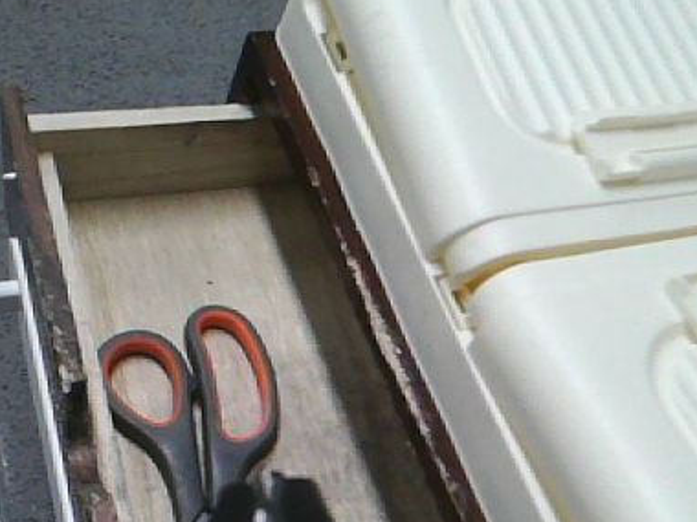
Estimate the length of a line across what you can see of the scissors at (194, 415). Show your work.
Actual span ≈ 6.5 cm
Endpoints: (140, 445), (272, 372)
Apparent span = √((272 - 140)² + (445 - 372)²) = 151 px
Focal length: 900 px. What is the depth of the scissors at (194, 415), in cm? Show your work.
Distance = focal length · actual span / apparent span = 900 · 6.5 / 151 = 38.7 cm
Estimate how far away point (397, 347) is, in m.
0.315
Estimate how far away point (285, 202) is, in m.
0.457
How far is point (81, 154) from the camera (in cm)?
39.8
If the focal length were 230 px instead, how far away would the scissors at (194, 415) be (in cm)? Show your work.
Distance = focal length · actual span / apparent span = 230 · 6.5 / 151 = 9.9 cm
